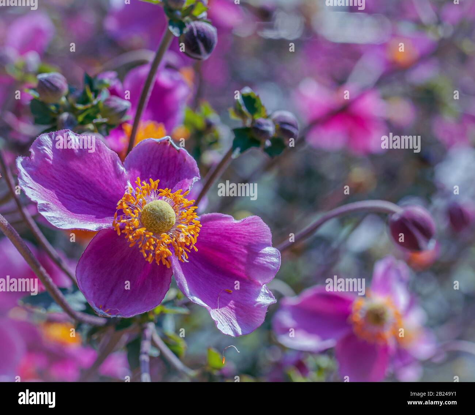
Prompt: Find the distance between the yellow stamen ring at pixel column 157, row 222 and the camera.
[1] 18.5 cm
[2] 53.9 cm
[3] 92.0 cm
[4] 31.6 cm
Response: [1] 18.5 cm

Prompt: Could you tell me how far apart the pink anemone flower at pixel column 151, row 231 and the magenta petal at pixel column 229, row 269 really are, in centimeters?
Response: 2.1 cm.

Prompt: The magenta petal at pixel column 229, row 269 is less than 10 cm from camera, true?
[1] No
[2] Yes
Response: [1] No

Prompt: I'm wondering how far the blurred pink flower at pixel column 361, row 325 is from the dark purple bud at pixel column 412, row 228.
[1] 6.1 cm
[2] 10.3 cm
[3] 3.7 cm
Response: [1] 6.1 cm

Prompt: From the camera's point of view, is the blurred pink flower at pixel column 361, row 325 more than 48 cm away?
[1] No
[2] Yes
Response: [1] No

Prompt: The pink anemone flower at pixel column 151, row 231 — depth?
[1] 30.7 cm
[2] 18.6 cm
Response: [2] 18.6 cm

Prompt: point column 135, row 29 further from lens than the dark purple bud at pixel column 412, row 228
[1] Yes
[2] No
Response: [1] Yes

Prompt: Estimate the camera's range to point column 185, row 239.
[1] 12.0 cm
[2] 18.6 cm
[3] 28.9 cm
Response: [2] 18.6 cm

